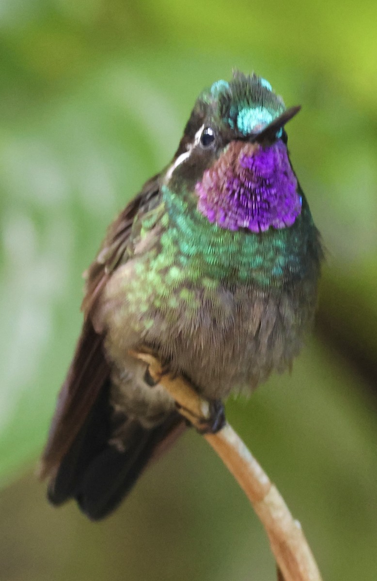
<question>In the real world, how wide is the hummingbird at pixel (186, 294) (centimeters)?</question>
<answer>About 3.9 cm across.</answer>
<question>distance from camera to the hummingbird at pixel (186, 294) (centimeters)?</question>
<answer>The depth is 12.8 cm.</answer>
